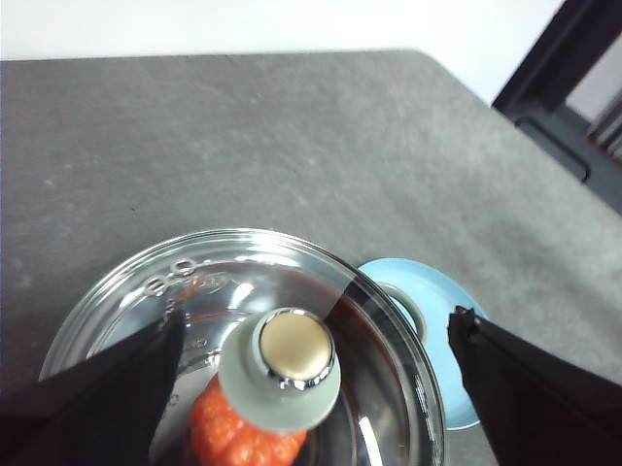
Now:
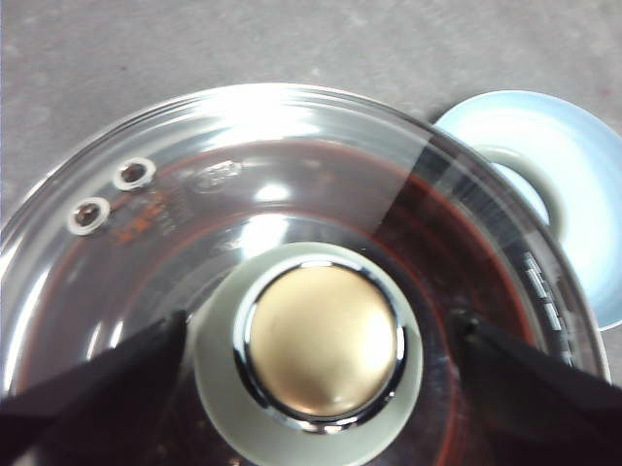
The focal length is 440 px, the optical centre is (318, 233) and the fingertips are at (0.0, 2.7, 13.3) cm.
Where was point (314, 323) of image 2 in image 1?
[293, 336]
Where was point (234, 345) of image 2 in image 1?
[252, 343]
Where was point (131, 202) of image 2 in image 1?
[181, 281]
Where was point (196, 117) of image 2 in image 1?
[219, 242]
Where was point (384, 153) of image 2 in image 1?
[326, 281]
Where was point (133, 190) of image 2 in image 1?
[183, 275]
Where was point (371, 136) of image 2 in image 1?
[320, 270]
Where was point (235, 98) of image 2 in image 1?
[242, 236]
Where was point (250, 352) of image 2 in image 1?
[261, 345]
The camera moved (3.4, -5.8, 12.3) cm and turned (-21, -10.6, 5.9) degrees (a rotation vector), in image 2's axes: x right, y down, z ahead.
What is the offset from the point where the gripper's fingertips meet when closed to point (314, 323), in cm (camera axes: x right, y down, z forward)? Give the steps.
Match in image 1: (293, 336)
Lens distortion: small
With the camera's turn undone = (293, 336) rotated by (21, 10.6, -5.9) degrees = (378, 170)
Shift in y = 170 - 323 = -153 px
Pixels from centre = 170 - 233 = -63 px
Depth = (focal length * move down - pixels from centre * move ahead) / shift = (440 * (-5.8) - (-63) * 12.3) / (-153) = (-2552 - (-774.9)) / (-153) = -1777.1 / (-153) = 11.6 cm
Right of the camera = (x - centre x) * depth / focal length = (314 - 318) * 11.6 / 440 = -0.1 cm
Down from the camera = (y - centre y) * depth / focal length = (323 - 233) * 11.6 / 440 = 2.4 cm
Offset = (right, down, depth) - fingertips = (-0.1, 2.4, 11.6) - (0.0, 2.7, 13.3) = (-0.1, -0.3, -1.7) cm
Between the fingers? yes
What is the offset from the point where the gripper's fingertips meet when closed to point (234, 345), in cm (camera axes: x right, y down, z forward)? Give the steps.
Match in image 1: (252, 343)
Lens distortion: small
With the camera's turn undone = (252, 343) rotated by (21, 10.6, -5.9) degrees = (338, 181)
Shift in y = 181 - 345 = -164 px
Pixels from centre = 181 - 233 = -52 px
Depth = (focal length * move down - pixels from centre * move ahead) / shift = (440 * (-5.8) - (-52) * 12.3) / (-164) = (-2552 - (-639.6)) / (-164) = -1912.4 / (-164) = 11.7 cm
Right of the camera = (x - centre x) * depth / focal length = (234 - 318) * 11.7 / 440 = -2.2 cm
Down from the camera = (y - centre y) * depth / focal length = (345 - 233) * 11.7 / 440 = 3.0 cm
Offset = (right, down, depth) - fingertips = (-2.2, 3.0, 11.7) - (0.0, 2.7, 13.3) = (-2.2, 0.3, -1.6) cm
Between the fingers? maybe
